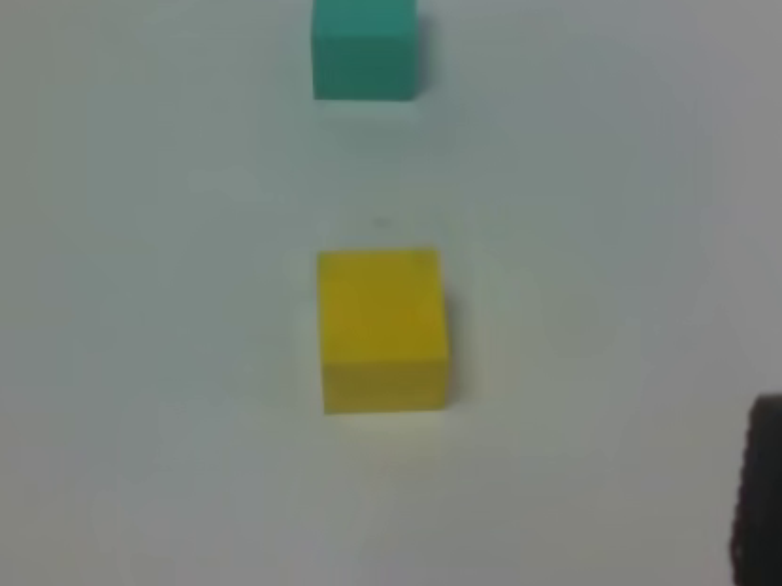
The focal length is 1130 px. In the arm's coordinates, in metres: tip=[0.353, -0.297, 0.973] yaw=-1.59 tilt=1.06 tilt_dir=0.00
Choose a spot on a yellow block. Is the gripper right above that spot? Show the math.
Yellow block: at (383, 326)
Where the gripper would land: below the image
Error right in the image ≈ 0.020 m
Error up in the image ≈ 0.134 m
Image right, in the arm's axes = (cos(yaw), sin(yaw)) = (cos(-1.59), sin(-1.59)) = (-0.019, -1.000)
Image up, in the arm's axes = (-sin(yaw), cos(yaw)) = (1.000, -0.019)
Move = error right × image right + error up × image up = 0.020 × (-0.019, -1.000) + 0.134 × (1.000, -0.019) = (0.134, -0.023) m
Goal = tip + move = (0.353, -0.297) + (0.134, -0.023) = (0.487, -0.320) m
Distance to move = √(0.134² + (-0.023)²) = 0.136 m
Lined up (within 0.02 m)? 0.136 ≥ 0.02, so no
